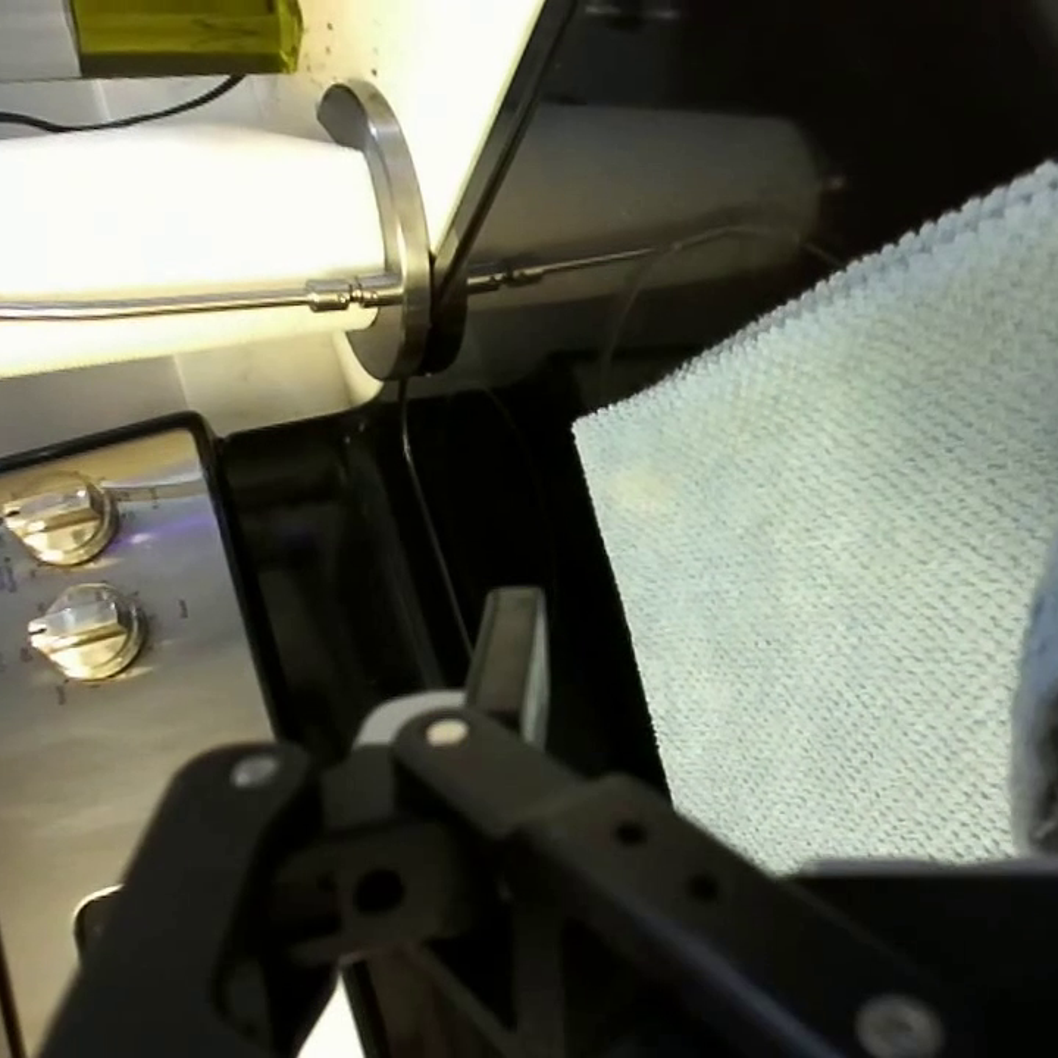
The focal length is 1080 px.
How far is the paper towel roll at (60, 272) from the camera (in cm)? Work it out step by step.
Actual size ≈ 11.5 cm
Endpoints: (42, 138), (73, 366)
Size in the image = sqrt((73 - 42)^2 + (366 - 138)^2) = 230 px
Depth = focal length * actual size / size in the image = 1080 * 11.5 / 230 = 54.0 cm
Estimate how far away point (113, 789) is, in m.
0.572
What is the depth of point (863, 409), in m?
0.276
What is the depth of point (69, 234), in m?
0.517
